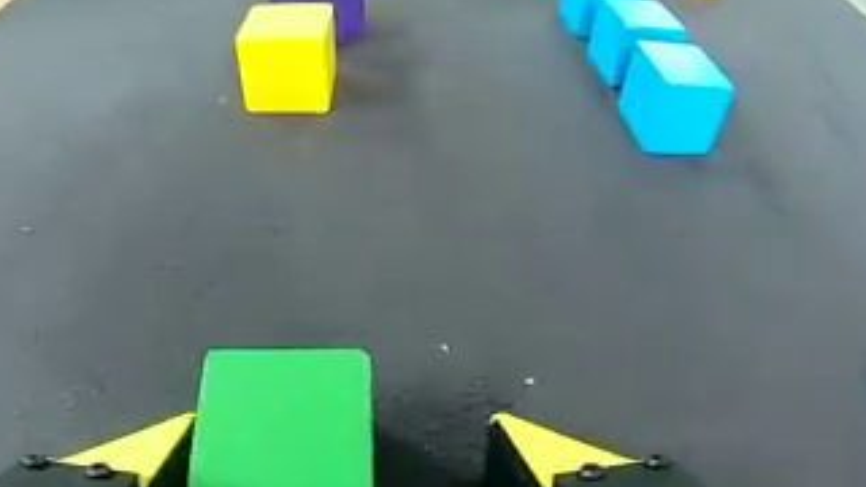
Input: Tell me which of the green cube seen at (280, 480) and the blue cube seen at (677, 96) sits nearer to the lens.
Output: The green cube, by the look of it.
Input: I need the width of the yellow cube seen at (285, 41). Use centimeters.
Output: Something like 3.2 centimeters.
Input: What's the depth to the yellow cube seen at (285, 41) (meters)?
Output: Approximately 0.182 meters.
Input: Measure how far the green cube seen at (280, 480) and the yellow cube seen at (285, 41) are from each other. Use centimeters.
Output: Somewhere around 14.2 centimeters.
